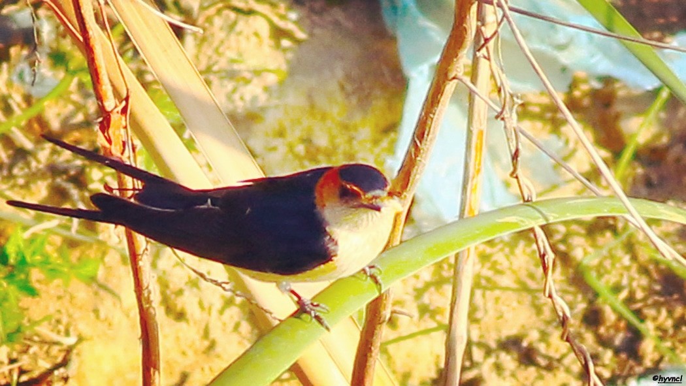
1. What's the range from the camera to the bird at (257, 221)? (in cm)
45.4 cm
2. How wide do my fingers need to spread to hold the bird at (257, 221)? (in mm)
43 mm
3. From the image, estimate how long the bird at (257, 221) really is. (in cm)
16.5 cm
